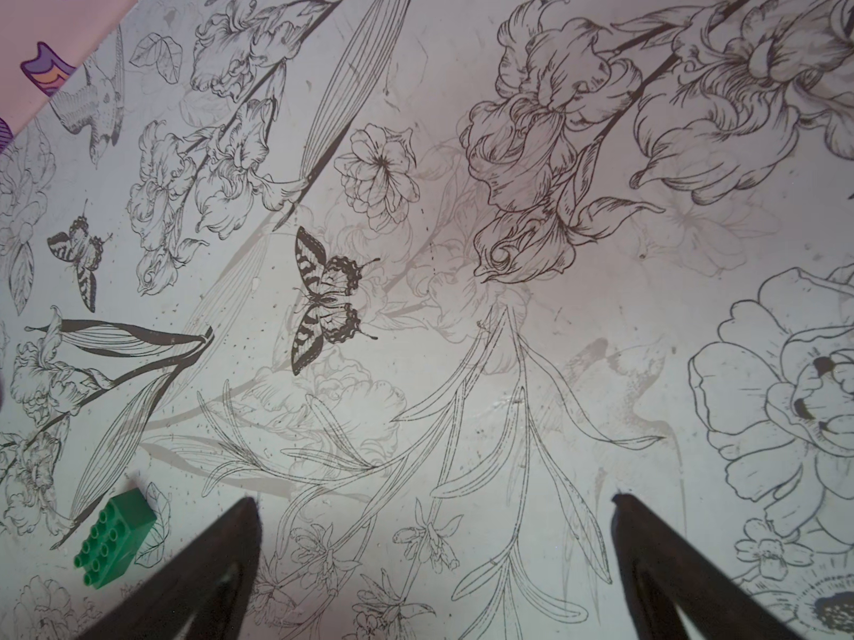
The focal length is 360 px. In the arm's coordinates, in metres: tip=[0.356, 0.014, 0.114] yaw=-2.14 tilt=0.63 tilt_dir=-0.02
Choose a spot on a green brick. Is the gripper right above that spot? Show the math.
Green brick: pixel (125, 523)
Where the gripper would land: (506, 426)
Offset right in the image ≈ -0.281 m
Offset up in the image ≈ -0.087 m
Image right, in the arm's axes = (cos(yaw), sin(yaw)) = (cos(-2.14), sin(-2.14)) = (-0.539, -0.842)
Image up, in the arm's axes = (-sin(yaw), cos(yaw)) = (0.842, -0.539)
Move = offset right × image right + offset up × image up = -0.281 × (-0.539, -0.842) + (-0.087) × (0.842, -0.539) = (0.078, 0.283) m
Goal = tip + move = (0.356, 0.014) + (0.078, 0.283) = (0.434, 0.297) m
Length of the move = √(0.078² + 0.283²) = 0.294 m
Lined up (within 0.02 m)? 0.294 ≥ 0.02, so no
